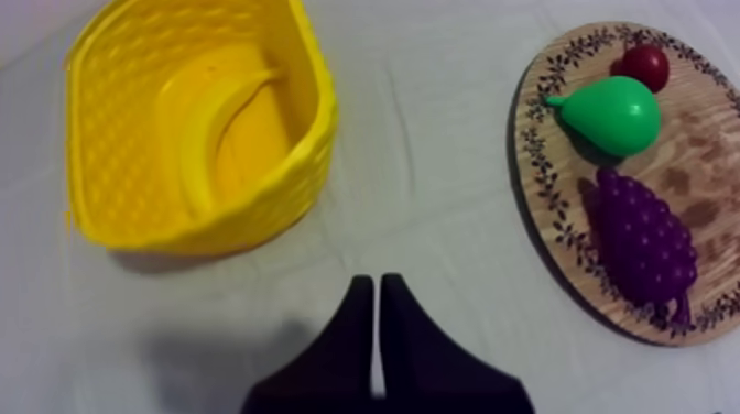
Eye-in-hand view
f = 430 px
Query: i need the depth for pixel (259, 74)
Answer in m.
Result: about 0.370 metres
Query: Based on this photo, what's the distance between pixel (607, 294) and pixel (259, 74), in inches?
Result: about 13.9 inches
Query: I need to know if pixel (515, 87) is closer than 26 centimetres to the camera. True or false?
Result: false
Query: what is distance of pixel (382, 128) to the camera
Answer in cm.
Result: about 36.2 centimetres
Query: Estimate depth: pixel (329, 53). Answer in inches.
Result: about 15.5 inches
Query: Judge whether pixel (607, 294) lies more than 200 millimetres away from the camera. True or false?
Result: true
